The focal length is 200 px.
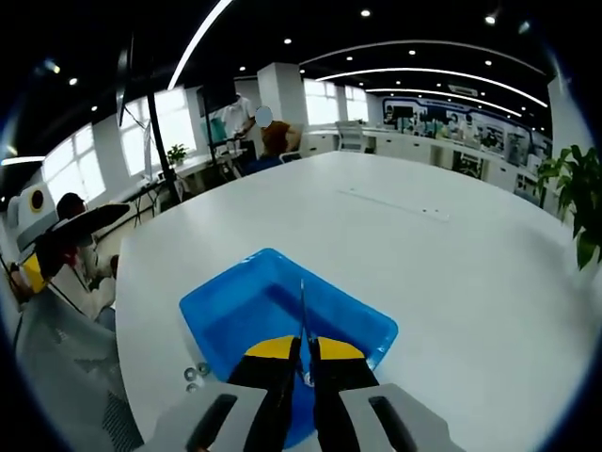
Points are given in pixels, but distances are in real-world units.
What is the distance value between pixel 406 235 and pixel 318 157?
766 millimetres

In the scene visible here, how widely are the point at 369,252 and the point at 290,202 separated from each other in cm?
25.3

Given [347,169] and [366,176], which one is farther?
[347,169]

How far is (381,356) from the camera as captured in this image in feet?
0.360

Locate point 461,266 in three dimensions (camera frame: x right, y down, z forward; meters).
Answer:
(0.234, 0.038, 0.226)

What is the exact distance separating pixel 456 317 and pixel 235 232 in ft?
1.284

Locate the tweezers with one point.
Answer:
(303,301)

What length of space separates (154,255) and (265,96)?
406.6cm

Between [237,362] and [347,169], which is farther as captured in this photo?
[347,169]

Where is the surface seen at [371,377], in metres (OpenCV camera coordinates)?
(0.025, 0.051, 0.059)

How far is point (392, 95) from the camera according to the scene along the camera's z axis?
15.282 feet

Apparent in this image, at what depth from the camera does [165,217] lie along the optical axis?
1.759ft

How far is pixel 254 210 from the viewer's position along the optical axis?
458 millimetres

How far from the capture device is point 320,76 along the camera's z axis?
3918 mm

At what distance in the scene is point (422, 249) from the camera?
0.896ft

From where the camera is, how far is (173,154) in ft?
7.301

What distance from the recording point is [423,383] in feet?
0.389

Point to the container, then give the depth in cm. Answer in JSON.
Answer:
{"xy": [244, 301], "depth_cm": 22.1}

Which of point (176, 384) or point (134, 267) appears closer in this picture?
point (176, 384)
